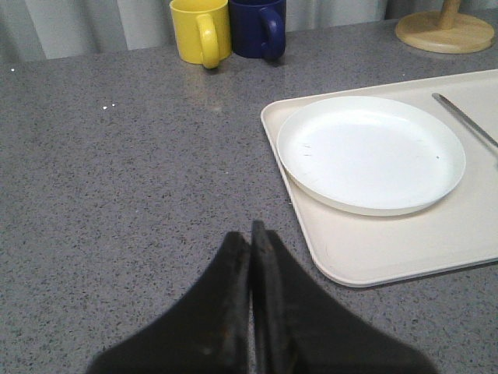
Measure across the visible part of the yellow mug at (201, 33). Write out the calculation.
True size ≈ 8.3 cm
Edge pixels: (175, 35), (229, 31)
Size in the image = √((229 - 175)² + (35 - 31)²) = 54 px
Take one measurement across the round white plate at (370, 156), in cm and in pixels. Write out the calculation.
True size ≈ 18.2 cm
Edge pixels: (278, 156), (464, 156)
Size in the image = 464 - 278 = 186 px
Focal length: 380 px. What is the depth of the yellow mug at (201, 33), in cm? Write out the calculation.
Depth = focal length · true size / size in the image = 380 · 8.3 / 54 = 58.4 cm
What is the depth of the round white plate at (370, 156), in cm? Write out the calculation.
Depth = focal length · true size / size in the image = 380 · 18.2 / 186 = 37.2 cm
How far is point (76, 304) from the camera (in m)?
0.30
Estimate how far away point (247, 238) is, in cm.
32.7
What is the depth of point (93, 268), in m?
0.32
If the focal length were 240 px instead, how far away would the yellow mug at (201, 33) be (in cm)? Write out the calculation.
Depth = focal length · true size / size in the image = 240 · 8.3 / 54 = 36.9 cm
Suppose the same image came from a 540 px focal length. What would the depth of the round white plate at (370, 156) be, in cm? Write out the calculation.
Depth = focal length · true size / size in the image = 540 · 18.2 / 186 = 52.8 cm
